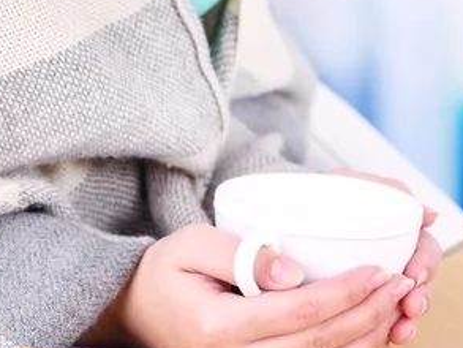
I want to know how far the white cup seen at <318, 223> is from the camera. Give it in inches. 31.9 inches.
